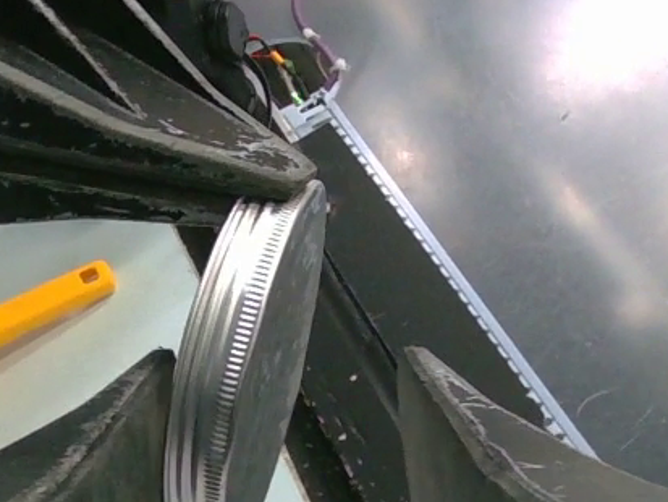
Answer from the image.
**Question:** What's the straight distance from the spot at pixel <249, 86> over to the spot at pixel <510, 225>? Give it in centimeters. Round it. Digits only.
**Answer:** 22

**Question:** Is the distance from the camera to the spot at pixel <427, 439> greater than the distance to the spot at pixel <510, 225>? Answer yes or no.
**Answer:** No

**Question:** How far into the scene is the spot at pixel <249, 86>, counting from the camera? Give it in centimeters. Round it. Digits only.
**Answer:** 53

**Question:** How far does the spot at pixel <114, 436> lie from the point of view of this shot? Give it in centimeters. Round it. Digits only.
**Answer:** 9

